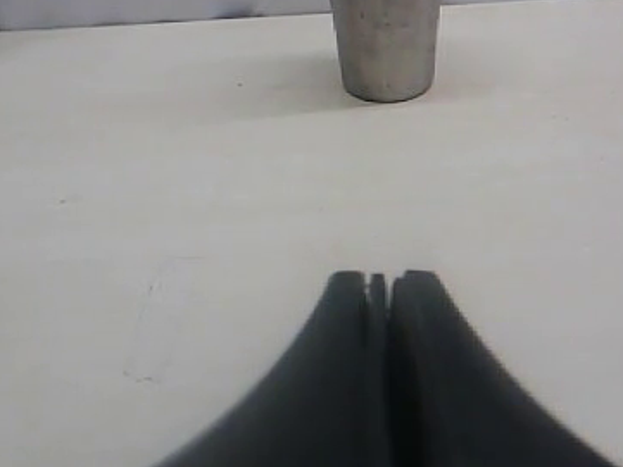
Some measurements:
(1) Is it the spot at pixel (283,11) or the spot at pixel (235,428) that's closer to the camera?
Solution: The spot at pixel (235,428)
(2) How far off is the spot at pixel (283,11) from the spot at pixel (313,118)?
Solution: 17.0 cm
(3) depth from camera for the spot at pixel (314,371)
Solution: 8.8 cm
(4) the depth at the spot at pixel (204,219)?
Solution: 45.8 cm
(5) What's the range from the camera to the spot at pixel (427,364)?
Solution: 8.9 cm
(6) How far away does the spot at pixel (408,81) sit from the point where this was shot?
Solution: 53.5 cm
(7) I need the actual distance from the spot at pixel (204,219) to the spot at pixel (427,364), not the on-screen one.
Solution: 37.6 cm
